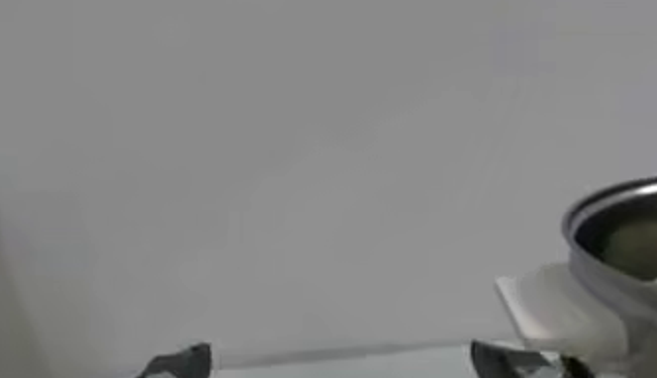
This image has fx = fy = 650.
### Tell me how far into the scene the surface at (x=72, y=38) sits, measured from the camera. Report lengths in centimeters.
about 62.9 centimetres

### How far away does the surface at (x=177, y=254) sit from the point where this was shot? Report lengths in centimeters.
about 68.0 centimetres

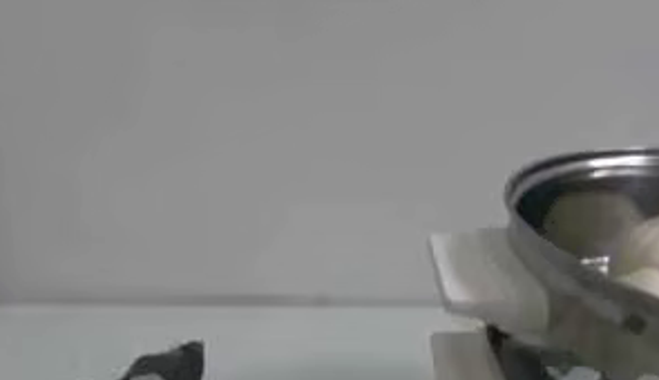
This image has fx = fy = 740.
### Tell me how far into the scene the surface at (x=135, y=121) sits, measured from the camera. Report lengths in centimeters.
about 67.3 centimetres

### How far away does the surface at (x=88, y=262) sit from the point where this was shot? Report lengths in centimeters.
about 71.2 centimetres

